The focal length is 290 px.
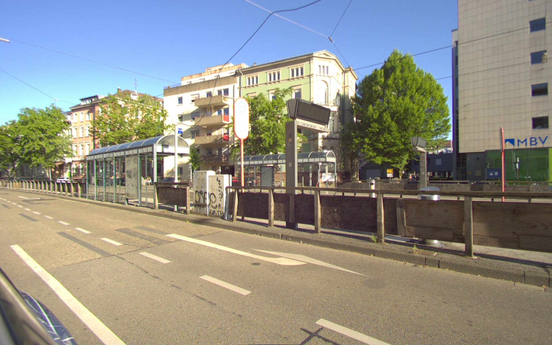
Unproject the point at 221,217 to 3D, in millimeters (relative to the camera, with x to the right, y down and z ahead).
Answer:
(-1536, 1370, 8766)

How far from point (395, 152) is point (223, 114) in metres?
24.5

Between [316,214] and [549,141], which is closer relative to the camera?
[316,214]

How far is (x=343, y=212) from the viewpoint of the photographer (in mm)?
6057

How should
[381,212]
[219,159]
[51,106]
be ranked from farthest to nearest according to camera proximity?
[51,106], [219,159], [381,212]

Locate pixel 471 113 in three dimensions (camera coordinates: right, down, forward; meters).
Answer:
(23.00, -6.45, 33.03)

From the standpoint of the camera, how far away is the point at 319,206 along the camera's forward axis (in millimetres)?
6400

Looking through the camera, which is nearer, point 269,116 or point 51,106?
point 269,116

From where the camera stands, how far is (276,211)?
732 centimetres

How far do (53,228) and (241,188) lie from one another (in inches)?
212

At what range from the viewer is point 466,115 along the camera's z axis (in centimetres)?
3335

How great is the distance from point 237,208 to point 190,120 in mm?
39618

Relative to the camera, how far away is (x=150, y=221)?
30.0ft

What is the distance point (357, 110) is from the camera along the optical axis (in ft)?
109

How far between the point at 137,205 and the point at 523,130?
1459 inches

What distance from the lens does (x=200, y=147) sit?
1731 inches

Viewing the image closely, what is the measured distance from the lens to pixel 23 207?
46.1 ft

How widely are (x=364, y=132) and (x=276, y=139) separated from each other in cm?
948

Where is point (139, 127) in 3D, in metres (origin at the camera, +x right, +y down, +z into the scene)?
(-21.61, -7.03, 46.98)

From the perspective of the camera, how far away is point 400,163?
33181 mm

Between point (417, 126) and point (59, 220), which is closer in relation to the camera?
point (59, 220)

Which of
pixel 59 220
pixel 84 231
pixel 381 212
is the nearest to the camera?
pixel 381 212

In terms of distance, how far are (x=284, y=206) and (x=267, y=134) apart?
23.6m
